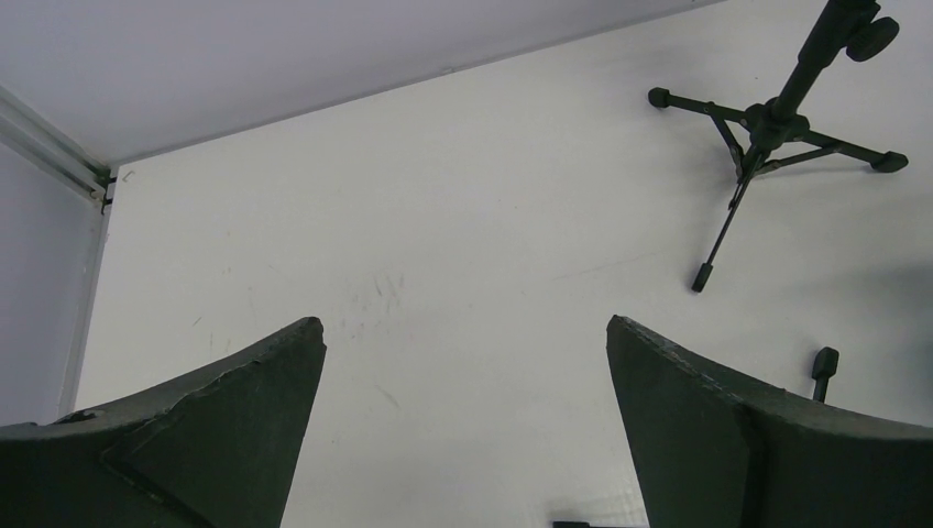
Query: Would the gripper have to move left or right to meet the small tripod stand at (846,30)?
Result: right
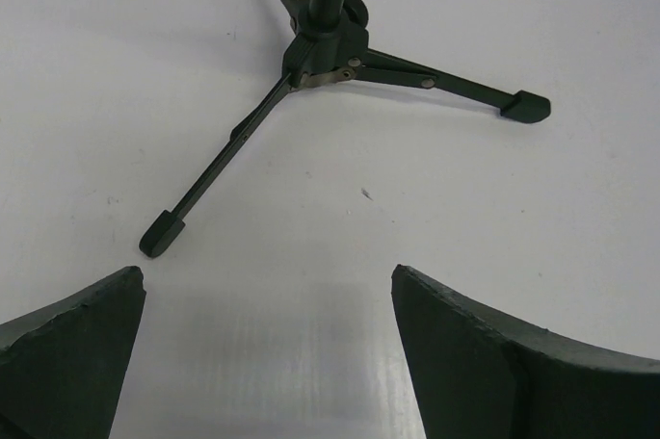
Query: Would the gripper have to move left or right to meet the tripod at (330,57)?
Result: right
